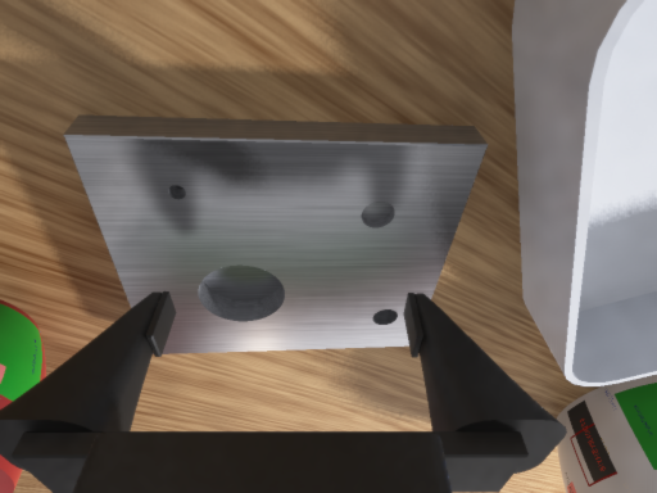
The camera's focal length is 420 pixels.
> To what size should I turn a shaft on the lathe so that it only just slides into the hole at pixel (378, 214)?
roughly 0.012m
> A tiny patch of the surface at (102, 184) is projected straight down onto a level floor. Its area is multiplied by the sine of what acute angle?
roughly 90°
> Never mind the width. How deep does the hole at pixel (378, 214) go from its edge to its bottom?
roughly 0.004m
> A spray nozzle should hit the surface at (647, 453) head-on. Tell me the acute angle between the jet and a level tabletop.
roughly 10°
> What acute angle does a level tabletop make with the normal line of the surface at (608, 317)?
roughly 0°
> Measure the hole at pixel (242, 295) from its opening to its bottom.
roughly 0.012m
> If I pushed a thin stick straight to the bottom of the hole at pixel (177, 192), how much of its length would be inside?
roughly 0.006m
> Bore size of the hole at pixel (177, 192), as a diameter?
roughly 0.006m
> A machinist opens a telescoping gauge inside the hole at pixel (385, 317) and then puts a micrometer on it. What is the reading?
roughly 0.011m
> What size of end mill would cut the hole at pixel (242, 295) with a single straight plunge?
roughly 0.035m
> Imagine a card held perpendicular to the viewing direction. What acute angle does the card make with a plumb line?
roughly 47°
